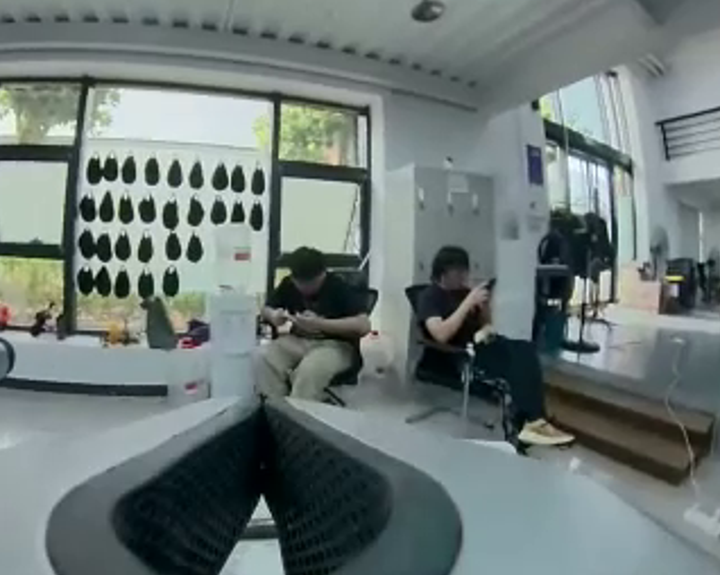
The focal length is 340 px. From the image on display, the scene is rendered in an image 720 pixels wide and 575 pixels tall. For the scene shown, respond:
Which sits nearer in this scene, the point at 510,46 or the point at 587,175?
the point at 510,46

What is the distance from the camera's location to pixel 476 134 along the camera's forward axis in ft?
11.466

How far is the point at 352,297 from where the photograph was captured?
2.118 metres

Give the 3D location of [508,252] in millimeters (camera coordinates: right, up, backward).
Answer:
(1370, 292, -3169)

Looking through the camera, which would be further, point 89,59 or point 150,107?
point 150,107

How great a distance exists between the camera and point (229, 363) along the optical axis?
2262 millimetres

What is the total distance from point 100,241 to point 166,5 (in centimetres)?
192.6

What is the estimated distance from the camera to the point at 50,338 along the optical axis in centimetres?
197.0

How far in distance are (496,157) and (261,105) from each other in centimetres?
259.1

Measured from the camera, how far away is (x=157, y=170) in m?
2.365

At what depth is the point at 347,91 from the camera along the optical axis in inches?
110.62

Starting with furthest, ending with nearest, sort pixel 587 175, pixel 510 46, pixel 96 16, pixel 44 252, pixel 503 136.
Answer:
pixel 587 175 → pixel 503 136 → pixel 510 46 → pixel 44 252 → pixel 96 16

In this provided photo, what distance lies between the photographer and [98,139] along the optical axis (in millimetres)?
2088

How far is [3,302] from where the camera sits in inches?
73.83

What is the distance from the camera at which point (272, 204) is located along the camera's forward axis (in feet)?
9.362

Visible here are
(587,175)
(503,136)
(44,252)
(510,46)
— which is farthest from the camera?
(587,175)

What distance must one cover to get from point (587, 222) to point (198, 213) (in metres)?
4.414

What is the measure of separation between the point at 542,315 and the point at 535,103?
2.613 meters

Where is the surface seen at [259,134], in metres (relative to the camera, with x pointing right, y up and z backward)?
(-0.857, 1.357, -2.740)

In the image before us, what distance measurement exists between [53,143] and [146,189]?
93.4cm

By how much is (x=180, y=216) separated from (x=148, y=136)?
29.61 inches

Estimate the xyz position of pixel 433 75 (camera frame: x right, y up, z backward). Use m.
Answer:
(0.815, 2.027, -3.039)

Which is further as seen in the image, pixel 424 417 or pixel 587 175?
pixel 587 175
